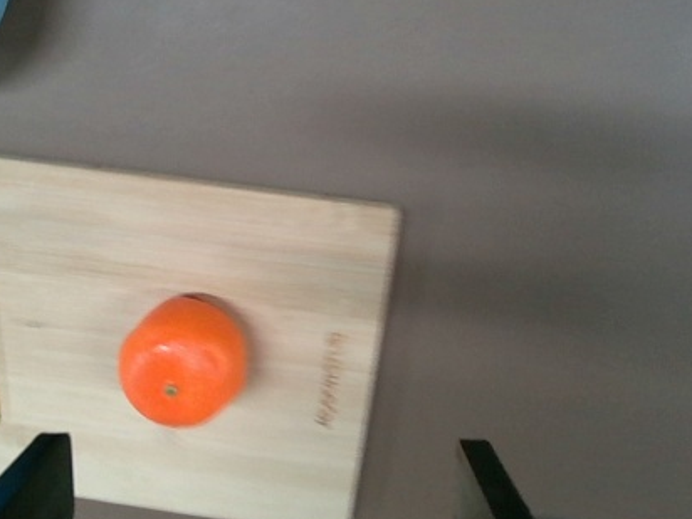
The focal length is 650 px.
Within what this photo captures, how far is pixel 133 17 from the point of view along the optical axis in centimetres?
36.5

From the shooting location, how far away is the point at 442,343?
0.430 metres

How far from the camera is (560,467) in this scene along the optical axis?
0.459 metres

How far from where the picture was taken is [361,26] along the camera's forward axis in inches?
14.46

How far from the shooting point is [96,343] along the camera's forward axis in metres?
0.419

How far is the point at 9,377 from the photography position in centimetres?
42.8

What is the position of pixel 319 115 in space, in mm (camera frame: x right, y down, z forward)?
(-16, -86, 383)

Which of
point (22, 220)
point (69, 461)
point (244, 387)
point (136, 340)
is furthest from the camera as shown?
point (244, 387)

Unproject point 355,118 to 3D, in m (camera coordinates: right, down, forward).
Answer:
(0.005, -0.084, 0.383)

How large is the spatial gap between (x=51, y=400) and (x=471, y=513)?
373mm

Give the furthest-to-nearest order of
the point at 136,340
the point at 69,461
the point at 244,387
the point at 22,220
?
the point at 244,387 → the point at 22,220 → the point at 136,340 → the point at 69,461

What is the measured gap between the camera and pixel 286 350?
0.418m

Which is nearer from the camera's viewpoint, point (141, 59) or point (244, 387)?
point (141, 59)

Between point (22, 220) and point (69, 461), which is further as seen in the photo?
point (22, 220)

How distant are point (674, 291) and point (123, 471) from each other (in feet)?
1.257

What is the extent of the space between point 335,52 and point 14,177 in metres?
0.208

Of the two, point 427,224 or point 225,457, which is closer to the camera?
point 427,224

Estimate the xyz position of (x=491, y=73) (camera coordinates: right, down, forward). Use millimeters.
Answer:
(83, -108, 376)

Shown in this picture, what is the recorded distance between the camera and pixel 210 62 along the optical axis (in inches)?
14.71

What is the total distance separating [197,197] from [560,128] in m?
0.218

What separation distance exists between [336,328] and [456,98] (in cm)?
15.7

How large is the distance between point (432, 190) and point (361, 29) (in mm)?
104

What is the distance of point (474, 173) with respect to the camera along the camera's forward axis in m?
0.394
